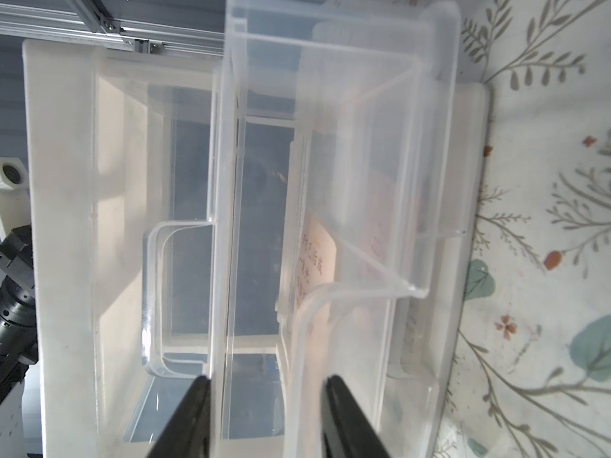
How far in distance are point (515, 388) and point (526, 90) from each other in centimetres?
12.6

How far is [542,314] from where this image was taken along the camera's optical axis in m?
0.140

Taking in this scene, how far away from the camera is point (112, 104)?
14.1cm

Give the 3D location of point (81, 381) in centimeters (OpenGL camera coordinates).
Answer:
(-12.0, -7.6, -15.3)

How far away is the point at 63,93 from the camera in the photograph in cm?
12.5

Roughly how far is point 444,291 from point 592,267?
76 millimetres

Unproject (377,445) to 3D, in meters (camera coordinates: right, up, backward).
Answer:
(0.015, -0.044, -0.070)

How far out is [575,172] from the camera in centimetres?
12.9

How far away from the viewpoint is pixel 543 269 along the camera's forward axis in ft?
0.460

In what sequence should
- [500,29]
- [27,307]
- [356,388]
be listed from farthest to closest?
[27,307] > [500,29] > [356,388]

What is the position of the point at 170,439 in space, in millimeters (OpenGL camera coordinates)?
(-31, -44, -67)

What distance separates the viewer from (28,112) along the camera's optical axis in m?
0.122

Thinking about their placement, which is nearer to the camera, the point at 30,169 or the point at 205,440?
the point at 205,440

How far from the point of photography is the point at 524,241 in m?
0.149

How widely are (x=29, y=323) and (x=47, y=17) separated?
652mm

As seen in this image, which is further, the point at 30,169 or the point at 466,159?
the point at 466,159

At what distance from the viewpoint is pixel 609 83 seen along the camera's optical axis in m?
0.120

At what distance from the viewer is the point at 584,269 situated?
0.126m

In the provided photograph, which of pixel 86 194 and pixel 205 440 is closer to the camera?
pixel 205 440

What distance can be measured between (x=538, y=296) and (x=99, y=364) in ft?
0.700

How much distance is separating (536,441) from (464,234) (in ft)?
0.292

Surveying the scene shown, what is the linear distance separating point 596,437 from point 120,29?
865 mm

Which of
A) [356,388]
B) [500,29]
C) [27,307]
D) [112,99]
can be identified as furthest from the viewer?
[27,307]
